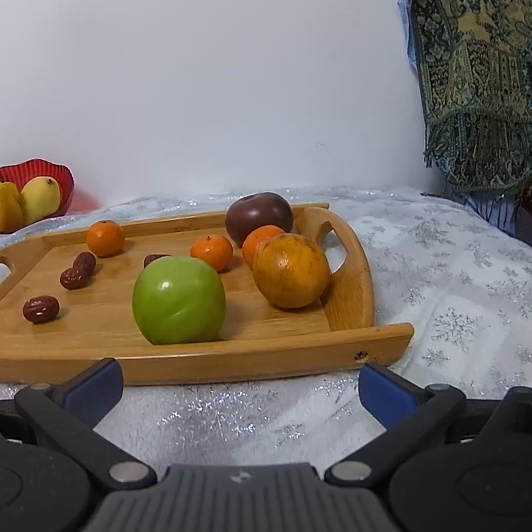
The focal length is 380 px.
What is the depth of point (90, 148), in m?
0.715
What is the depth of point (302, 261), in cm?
24.4
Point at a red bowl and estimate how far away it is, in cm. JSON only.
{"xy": [19, 195], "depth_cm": 55.3}
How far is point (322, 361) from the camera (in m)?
0.207
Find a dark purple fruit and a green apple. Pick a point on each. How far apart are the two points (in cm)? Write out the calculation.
Dark purple fruit: pixel (258, 212), depth ≈ 35.1 cm
Green apple: pixel (179, 300), depth ≈ 21.1 cm
Difference across the image ≈ 8.7 cm
Depth difference = 35.1 − 21.1 = 14.0 cm
Straight-line distance = √(difference across the image² + depth difference²) = √(8.7² + 14.0²) = 16.5 cm
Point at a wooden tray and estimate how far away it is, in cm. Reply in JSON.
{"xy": [155, 359], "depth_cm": 20.7}
